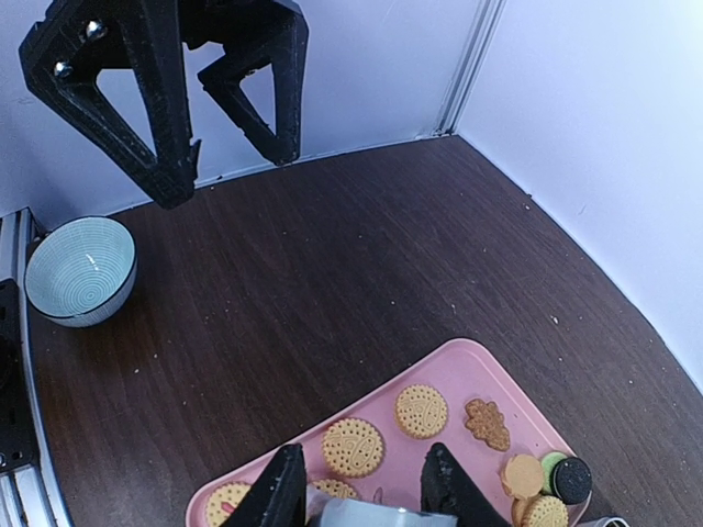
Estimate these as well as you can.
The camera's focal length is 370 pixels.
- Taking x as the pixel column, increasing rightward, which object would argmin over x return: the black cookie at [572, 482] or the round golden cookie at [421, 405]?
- the round golden cookie
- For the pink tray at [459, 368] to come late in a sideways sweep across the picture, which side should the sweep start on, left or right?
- left
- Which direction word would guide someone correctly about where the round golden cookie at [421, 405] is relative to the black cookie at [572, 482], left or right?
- left
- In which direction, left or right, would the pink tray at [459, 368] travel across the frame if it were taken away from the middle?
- right
